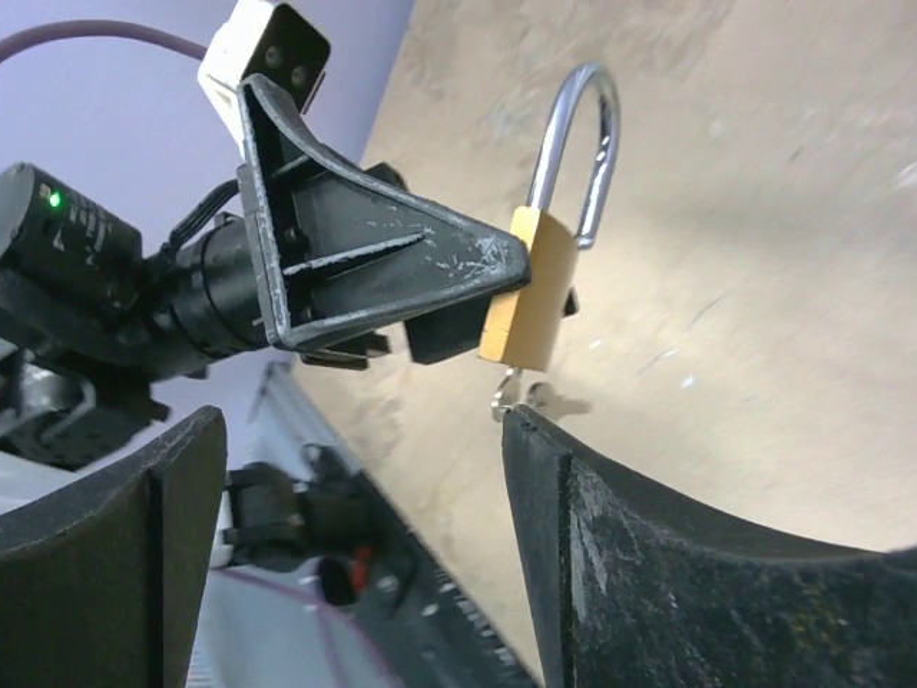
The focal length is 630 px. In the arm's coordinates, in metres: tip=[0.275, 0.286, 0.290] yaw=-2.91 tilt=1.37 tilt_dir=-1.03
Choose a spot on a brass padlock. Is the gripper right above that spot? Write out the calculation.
Brass padlock: at (526, 311)
Going straight down, the gripper lands at: (843, 483)
Gap right in the picture ≈ -0.004 m
Gap up in the picture ≈ 0.043 m
Picture right, in the arm's axes = (cos(yaw), sin(yaw)) = (cos(-2.91), sin(-2.91)) = (-0.973, -0.230)
Picture up, in the arm's axes = (-sin(yaw), cos(yaw)) = (0.230, -0.973)
Move = gap right × picture right + gap up × picture up = -0.004 × (-0.973, -0.230) + 0.043 × (0.230, -0.973) = (0.014, -0.041) m
New position = tip + move = (0.275, 0.286) + (0.014, -0.041) = (0.289, 0.245) m
Distance to move = √(0.014² + (-0.041)²) = 0.043 m
Lined up (within 0.02 m)? 0.043 ≥ 0.02, so no
